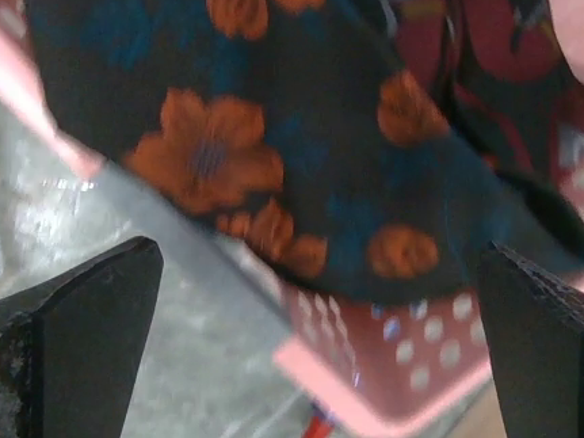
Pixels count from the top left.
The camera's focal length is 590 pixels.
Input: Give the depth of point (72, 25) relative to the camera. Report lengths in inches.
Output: 5.8
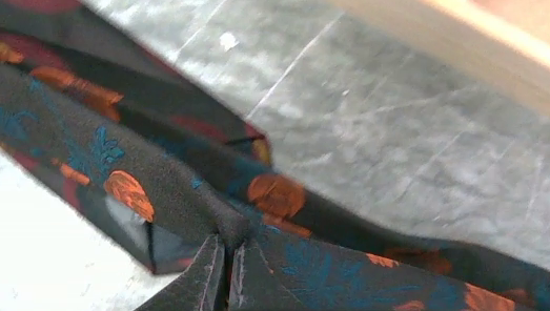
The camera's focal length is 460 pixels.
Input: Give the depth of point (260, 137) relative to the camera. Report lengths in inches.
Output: 7.7
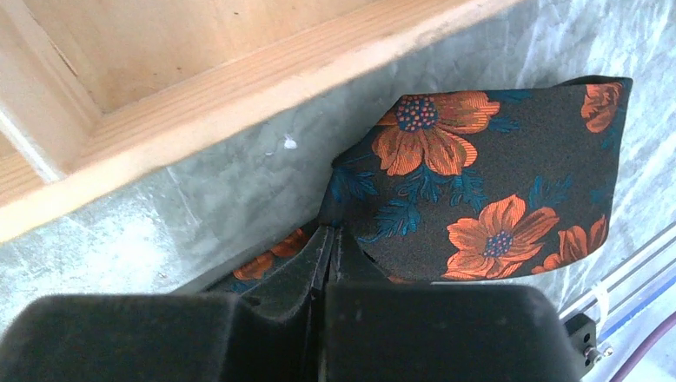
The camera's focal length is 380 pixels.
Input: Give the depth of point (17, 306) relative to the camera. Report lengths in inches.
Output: 4.8
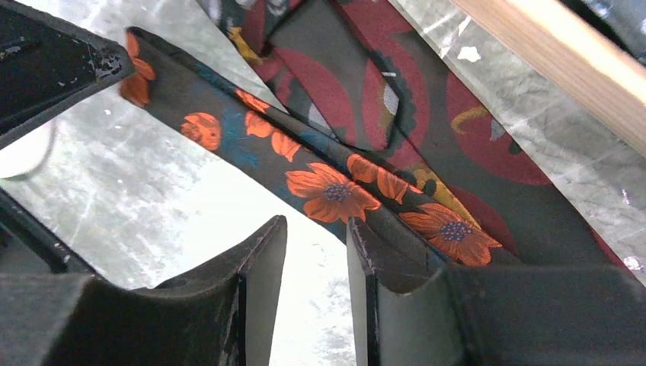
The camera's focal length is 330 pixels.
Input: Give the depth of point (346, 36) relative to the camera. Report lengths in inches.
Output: 5.5
